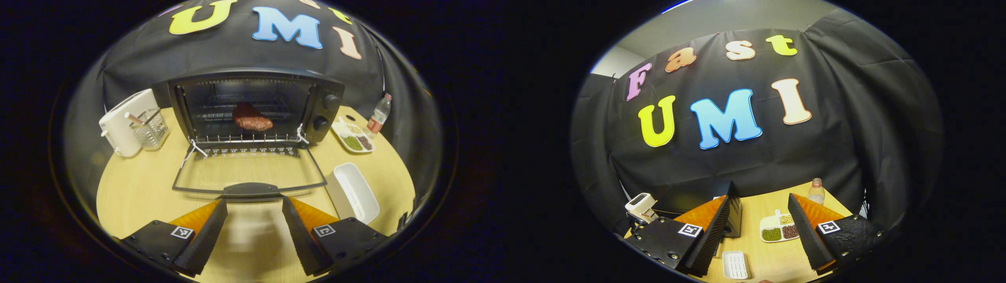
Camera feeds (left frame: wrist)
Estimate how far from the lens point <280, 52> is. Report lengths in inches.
About 15.6 inches
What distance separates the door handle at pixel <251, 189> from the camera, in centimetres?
About 17.9 centimetres
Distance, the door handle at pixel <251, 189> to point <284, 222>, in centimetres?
About 9.4 centimetres
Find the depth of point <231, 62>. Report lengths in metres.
About 0.418 metres
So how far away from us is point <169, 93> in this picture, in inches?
About 7.2 inches
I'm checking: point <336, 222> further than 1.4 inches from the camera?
Yep
